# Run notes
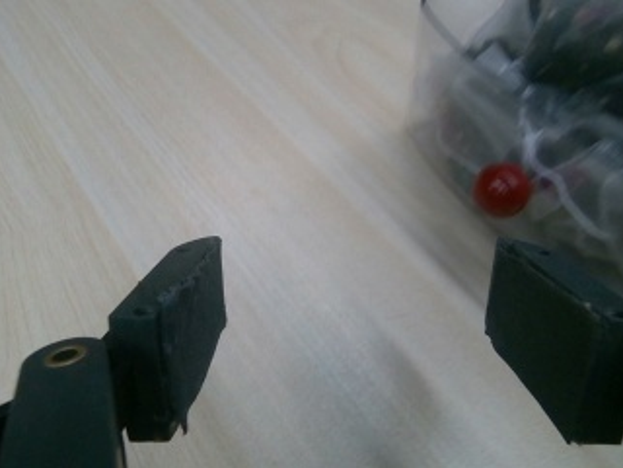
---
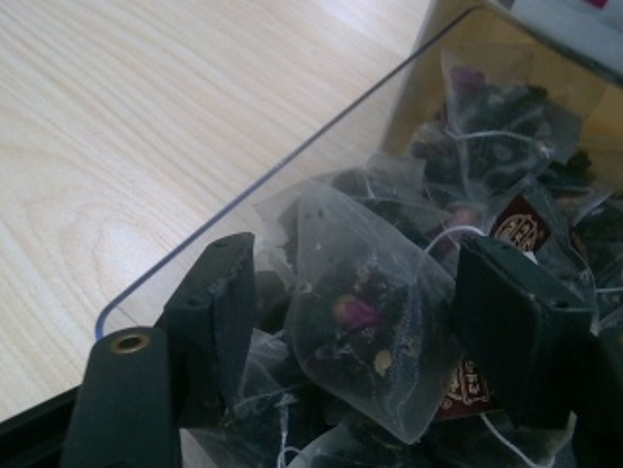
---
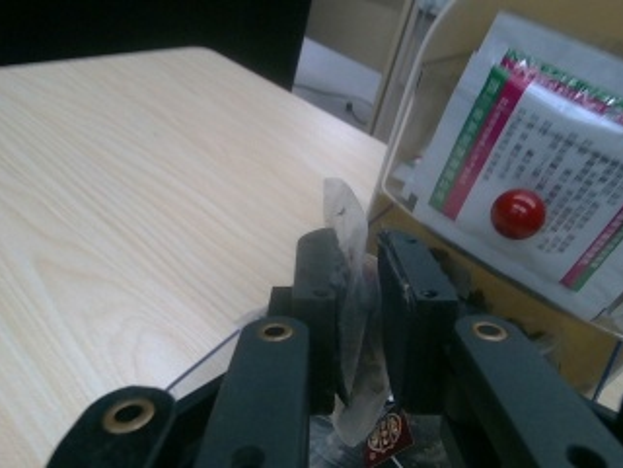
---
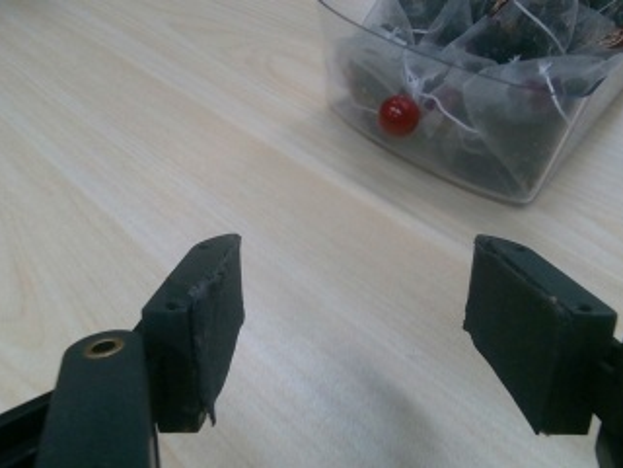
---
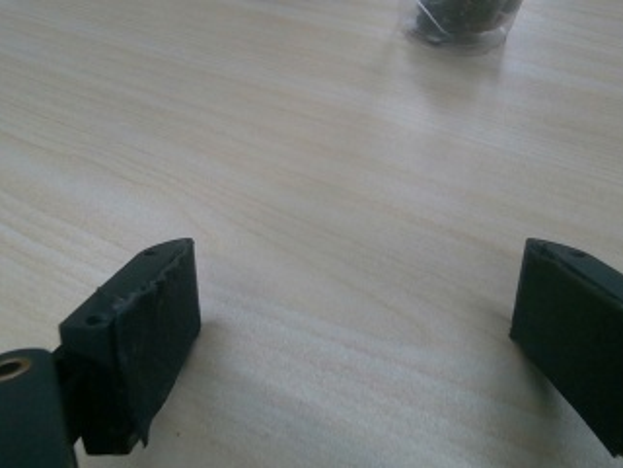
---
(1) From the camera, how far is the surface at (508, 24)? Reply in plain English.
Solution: 177 millimetres, roughly.
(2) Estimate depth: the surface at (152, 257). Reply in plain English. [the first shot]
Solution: About 147 millimetres from the camera.
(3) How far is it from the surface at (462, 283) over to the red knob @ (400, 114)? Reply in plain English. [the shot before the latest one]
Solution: They're about 72 millimetres apart.
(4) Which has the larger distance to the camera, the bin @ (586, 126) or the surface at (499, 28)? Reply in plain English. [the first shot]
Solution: I'd go with the surface at (499, 28).
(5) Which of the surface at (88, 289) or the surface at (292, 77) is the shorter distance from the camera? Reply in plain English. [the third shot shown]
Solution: That's the surface at (88, 289).
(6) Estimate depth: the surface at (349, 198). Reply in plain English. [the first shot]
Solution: I'd estimate 167 millimetres.
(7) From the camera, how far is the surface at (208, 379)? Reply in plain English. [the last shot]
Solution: Around 97 millimetres.
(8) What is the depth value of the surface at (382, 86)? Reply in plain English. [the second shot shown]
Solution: It's about 128 millimetres away.
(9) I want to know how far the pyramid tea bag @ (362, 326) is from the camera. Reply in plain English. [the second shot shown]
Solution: The pyramid tea bag @ (362, 326) sits about 96 millimetres away.
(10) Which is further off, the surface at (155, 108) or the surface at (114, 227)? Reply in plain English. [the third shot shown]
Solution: I think the surface at (155, 108).
